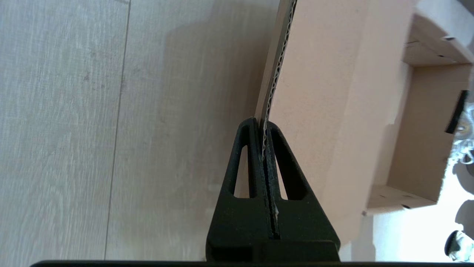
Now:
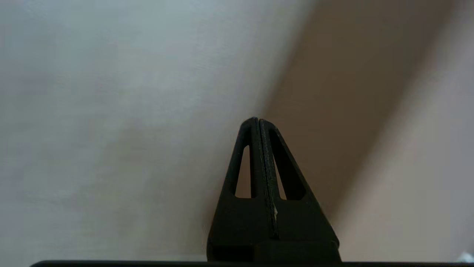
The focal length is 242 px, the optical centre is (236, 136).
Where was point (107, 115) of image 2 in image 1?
[200, 145]
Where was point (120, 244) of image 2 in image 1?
[208, 221]
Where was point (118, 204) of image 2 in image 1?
[206, 195]
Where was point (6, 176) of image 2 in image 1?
[157, 183]
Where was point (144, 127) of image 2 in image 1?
[216, 149]
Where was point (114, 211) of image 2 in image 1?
[205, 200]
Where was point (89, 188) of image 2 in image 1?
[193, 187]
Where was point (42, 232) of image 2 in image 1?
[171, 215]
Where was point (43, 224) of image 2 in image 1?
[171, 210]
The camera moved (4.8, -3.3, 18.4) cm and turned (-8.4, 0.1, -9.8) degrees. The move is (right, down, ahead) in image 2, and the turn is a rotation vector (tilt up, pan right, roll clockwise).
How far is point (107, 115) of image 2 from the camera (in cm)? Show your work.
In image 1: (200, 145)
Lens distortion: small
Corrected for the turn = (200, 145) rotated by (8.4, -0.1, 9.8) degrees = (201, 103)
Disparity in x = 201 − 107 = 94 px
Pixels from centre = 201 − 236 = -35 px
Depth = (focal length × move right − pixels from centre × move ahead) / disparity = (242 × 4.8 − (-35) × 18.4) / 94 = (1161.6 − (-644)) / 94 = 1805.6 / 94 = 19.2 cm
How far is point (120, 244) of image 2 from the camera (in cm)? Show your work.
In image 1: (208, 221)
Lens distortion: small
Corrected for the turn = (208, 221) rotated by (8.4, -0.1, 9.8) degrees = (198, 177)
Disparity in x = 198 − 120 = 78 px
Pixels from centre = 198 − 236 = -38 px
Depth = (focal length × move right − pixels from centre × move ahead) / disparity = (242 × 4.8 − (-38) × 18.4) / 78 = (1161.6 − (-699.2)) / 78 = 1860.8 / 78 = 23.9 cm
